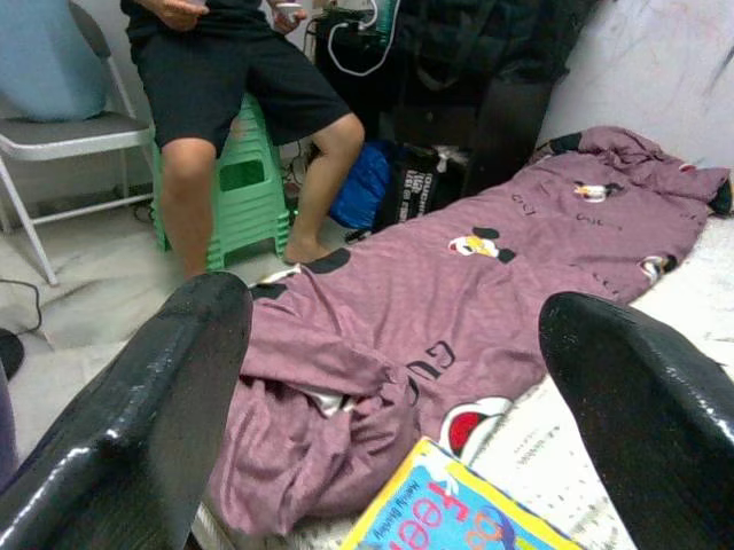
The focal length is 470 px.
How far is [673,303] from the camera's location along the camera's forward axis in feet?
2.63

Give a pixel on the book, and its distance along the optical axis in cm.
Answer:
(459, 509), 43.3 cm

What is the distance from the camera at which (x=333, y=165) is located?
1.27 m

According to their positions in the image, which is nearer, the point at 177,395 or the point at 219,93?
the point at 177,395

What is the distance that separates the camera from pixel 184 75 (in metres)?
1.01

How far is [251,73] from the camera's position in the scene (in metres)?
1.12

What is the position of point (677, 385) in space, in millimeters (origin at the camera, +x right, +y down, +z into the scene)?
(42, 15, 63)

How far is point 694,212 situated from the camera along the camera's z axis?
1.07 metres

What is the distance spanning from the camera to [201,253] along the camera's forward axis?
115.6cm

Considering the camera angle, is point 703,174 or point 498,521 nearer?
point 498,521

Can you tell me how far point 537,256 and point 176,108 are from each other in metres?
0.80

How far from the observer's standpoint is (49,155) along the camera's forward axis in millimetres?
1129

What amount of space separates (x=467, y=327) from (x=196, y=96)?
77.3 cm

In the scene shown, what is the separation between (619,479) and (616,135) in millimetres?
1425

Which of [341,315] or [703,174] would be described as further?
[703,174]

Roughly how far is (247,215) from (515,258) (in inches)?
31.68

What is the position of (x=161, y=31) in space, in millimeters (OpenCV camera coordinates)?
(-459, -533, 1013)

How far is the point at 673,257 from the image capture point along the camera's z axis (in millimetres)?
902
